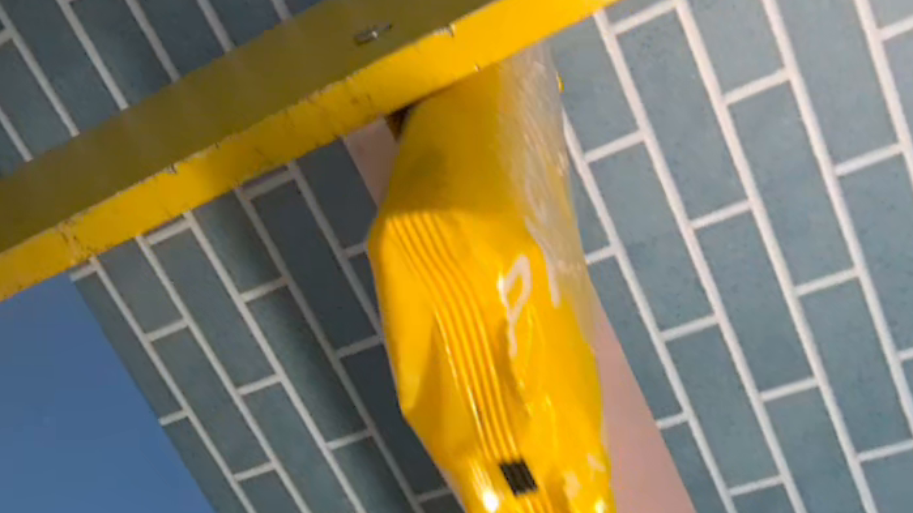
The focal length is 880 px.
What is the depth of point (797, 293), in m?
0.53
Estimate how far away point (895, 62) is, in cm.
47.1
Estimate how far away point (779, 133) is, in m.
0.50
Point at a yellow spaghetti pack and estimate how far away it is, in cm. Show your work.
Pixel: (489, 302)
Edge pixels: (399, 394), (594, 356)
Size in pixels = √((594 - 399)² + (394 - 356)²) = 199 px
Actual size ≈ 3.7 cm
Depth = focal length × actual size / size in pixels = 880 × 3.7 / 199 = 16.4 cm
